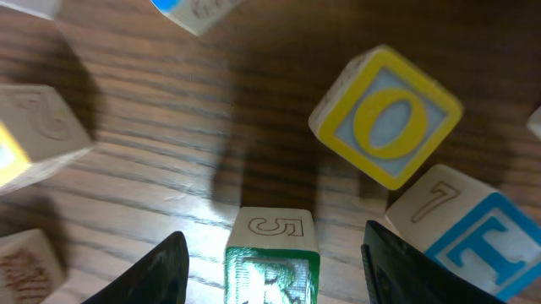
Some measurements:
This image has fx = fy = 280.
**Question:** Please state the horizontal and vertical adjustment that aligns the gripper's axis with the yellow-faced cube @ [44, 136]. Roughly is fine. Answer in a sentence.
**Answer:** The in-plane displacement between the gripper axis and the yellow-faced cube @ [44, 136] amounts to 8 cm left and 4 cm up.

